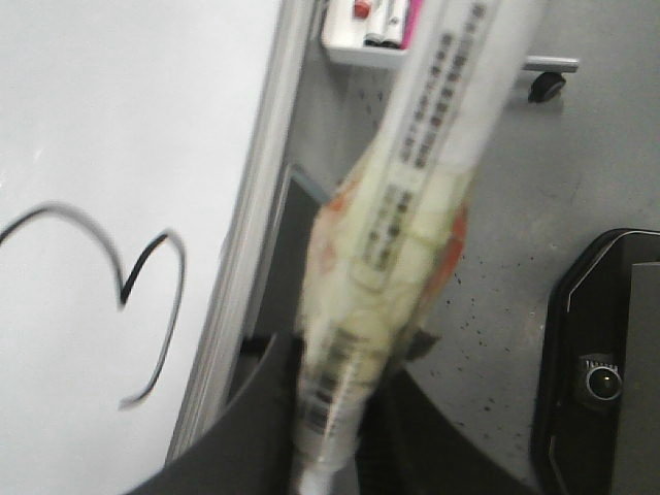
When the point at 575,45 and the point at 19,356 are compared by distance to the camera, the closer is the point at 19,356.
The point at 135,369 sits 0.216 m from the camera.
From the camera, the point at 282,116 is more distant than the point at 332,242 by 0.171 m.
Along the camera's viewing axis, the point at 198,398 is 0.234 m out.
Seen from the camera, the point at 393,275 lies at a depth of 0.082 m.
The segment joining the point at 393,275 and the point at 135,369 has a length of 0.171 m.
